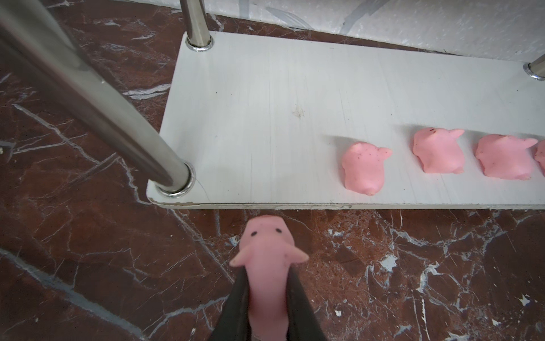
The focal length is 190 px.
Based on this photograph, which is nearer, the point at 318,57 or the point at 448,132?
the point at 448,132

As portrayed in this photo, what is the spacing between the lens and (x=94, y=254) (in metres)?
0.19

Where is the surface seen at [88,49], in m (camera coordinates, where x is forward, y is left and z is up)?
(0.285, 0.273, 0.167)

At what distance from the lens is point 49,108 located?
0.24m

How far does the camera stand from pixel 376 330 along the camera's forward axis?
0.618 ft

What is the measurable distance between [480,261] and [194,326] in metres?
0.32

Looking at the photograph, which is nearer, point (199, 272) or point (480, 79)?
point (199, 272)

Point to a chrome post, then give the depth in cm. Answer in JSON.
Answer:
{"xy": [97, 97], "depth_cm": 6.8}

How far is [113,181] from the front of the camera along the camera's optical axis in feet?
0.71

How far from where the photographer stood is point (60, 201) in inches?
7.96

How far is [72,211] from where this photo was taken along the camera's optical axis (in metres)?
0.20

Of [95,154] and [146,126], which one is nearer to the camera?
[146,126]

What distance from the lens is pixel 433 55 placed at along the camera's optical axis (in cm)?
26.1

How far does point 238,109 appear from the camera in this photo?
0.628 ft

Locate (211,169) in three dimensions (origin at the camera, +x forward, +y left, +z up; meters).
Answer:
(0.164, 0.051, 0.000)

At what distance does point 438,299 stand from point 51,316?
373 millimetres

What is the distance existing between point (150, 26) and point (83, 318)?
14.92 inches

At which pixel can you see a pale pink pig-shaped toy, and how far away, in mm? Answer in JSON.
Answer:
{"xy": [265, 236], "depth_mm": 85}

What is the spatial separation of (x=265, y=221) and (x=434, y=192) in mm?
178
